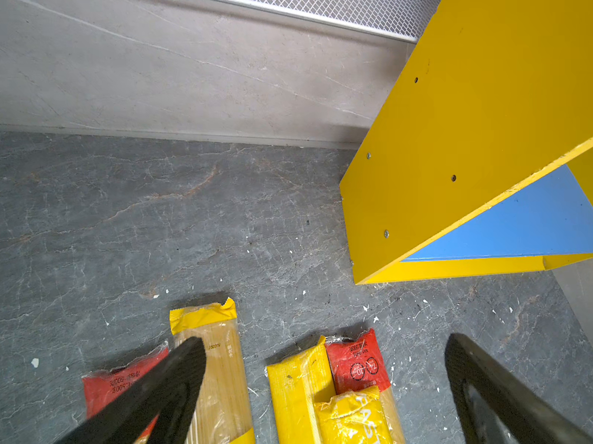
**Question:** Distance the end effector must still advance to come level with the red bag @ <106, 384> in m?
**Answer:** 0.112 m.

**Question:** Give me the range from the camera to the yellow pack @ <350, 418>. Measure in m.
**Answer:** 0.314 m.

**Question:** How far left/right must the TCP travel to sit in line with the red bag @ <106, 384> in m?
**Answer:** Left 0.249 m.

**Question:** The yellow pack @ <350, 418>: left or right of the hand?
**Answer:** Right.

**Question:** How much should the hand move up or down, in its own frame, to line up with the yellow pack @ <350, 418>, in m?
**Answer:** Down 0.273 m.

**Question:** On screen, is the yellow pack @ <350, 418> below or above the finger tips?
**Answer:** Below.

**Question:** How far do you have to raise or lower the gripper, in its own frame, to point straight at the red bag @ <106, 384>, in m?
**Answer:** Down 0.205 m.

